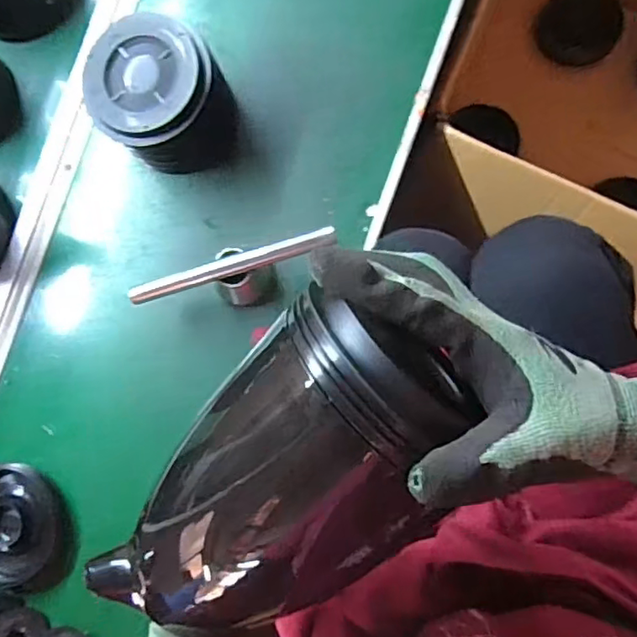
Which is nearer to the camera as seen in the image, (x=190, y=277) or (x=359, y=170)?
(x=190, y=277)

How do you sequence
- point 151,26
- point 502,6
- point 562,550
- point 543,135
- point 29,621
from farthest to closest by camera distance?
point 543,135 → point 502,6 → point 29,621 → point 151,26 → point 562,550

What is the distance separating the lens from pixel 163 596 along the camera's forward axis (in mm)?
335

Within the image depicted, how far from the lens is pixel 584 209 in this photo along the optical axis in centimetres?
60.6

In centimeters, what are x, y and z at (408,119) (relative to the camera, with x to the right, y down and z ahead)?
(9.0, -20.1, 59.4)

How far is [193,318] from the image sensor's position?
59.2 cm

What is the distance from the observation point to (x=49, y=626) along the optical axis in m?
0.57

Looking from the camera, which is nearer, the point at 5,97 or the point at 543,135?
the point at 5,97

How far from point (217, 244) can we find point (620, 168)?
0.75 m

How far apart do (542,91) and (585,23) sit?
11.3 cm

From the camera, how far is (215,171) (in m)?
0.61

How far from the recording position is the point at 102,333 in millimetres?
596

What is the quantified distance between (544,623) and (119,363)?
0.44 metres

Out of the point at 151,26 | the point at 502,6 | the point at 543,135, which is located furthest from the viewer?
the point at 543,135

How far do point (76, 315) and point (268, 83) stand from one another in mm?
322

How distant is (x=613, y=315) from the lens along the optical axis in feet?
1.62

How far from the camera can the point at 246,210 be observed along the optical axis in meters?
0.61

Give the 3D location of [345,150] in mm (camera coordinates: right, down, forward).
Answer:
(27, -173, 596)

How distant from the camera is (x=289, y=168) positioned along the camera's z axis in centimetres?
60.2

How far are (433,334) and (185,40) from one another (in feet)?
1.28

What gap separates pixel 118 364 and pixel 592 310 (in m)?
0.45

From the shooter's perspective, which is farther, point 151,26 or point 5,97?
point 5,97

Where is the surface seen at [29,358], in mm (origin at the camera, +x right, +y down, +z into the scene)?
(-311, 43, 594)
